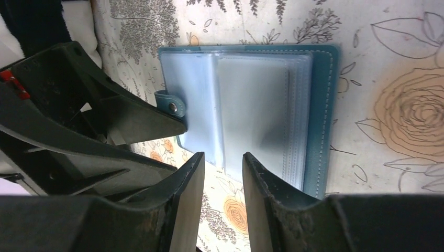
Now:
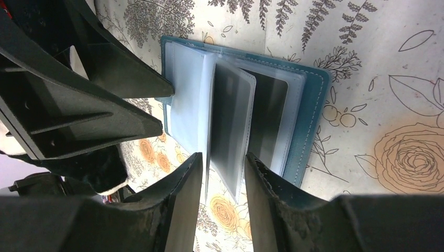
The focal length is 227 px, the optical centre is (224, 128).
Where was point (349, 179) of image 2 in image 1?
[356, 151]
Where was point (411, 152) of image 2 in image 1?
[416, 104]
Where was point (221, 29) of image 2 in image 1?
[202, 25]
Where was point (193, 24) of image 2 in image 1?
[178, 28]
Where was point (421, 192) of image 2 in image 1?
[438, 148]
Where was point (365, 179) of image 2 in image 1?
[373, 147]
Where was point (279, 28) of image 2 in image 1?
[253, 8]
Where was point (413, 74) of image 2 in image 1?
[397, 16]
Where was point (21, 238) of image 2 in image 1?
on the gripper
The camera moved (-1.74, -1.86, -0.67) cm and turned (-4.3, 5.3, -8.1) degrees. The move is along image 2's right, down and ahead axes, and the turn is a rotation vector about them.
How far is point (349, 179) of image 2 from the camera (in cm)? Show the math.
Same point in image 1: (356, 151)
Lens distortion: small
With the camera's turn undone = (356, 151) rotated by (4.3, -5.3, 8.1) degrees = (325, 149)
Parallax in y = 149 − 179 = -30 px
Pixels from centre = 149 − 128 = 21 px
Depth = (focal length × move down − pixels from centre × move ahead) ÷ parallax = (227 × (-1.86) − 21 × (-0.67)) ÷ (-30) = (-422.22 − (-14.07)) ÷ (-30) = -408.15 ÷ (-30) = 13.6 cm
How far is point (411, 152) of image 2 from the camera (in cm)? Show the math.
Same point in image 1: (416, 104)
Lens distortion: small
With the camera's turn undone = (416, 104) rotated by (4.3, -5.3, 8.1) degrees = (386, 113)
Parallax in y = 113 − 152 = -39 px
Pixels from centre = 113 − 128 = -15 px
Depth = (focal length × move down − pixels from centre × move ahead) ÷ parallax = (227 × (-1.86) − (-15) × (-0.67)) ÷ (-39) = (-422.22 − 10.05) ÷ (-39) = -432.27 ÷ (-39) = 11.1 cm
